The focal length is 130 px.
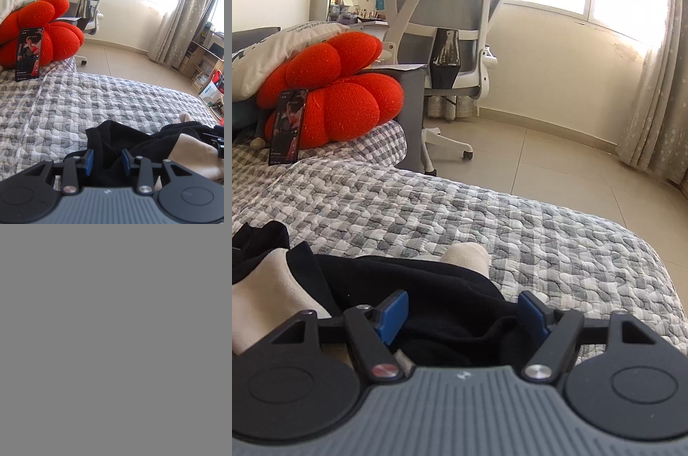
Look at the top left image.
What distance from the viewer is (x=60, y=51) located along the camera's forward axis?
0.36 m

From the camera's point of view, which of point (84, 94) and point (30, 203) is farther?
point (84, 94)

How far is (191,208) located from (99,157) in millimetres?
126

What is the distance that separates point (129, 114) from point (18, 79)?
32.4 cm

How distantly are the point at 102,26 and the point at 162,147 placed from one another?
2.22 m

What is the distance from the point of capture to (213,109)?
1.49 m

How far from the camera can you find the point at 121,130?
7.90 inches

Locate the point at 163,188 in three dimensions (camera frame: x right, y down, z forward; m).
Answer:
(0.028, 0.039, 0.055)

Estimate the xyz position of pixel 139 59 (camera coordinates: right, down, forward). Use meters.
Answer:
(0.451, -0.865, 1.953)

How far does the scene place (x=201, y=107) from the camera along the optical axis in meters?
0.44

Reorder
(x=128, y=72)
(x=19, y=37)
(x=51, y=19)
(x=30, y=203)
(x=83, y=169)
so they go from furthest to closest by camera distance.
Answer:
1. (x=128, y=72)
2. (x=51, y=19)
3. (x=19, y=37)
4. (x=83, y=169)
5. (x=30, y=203)

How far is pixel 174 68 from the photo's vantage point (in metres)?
2.23

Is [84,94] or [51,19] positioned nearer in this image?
[84,94]

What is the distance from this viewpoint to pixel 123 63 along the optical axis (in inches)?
63.81

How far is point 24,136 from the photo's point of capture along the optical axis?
0.605ft

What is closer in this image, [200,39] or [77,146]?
[77,146]

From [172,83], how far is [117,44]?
1.14 metres

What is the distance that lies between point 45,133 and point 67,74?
203mm

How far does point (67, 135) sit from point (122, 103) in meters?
0.16

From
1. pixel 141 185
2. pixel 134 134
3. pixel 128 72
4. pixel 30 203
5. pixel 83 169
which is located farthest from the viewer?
pixel 128 72

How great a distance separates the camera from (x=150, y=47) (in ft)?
6.90

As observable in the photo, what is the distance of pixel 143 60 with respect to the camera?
1966mm

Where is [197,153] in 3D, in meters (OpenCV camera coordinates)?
(0.126, 0.057, 0.151)
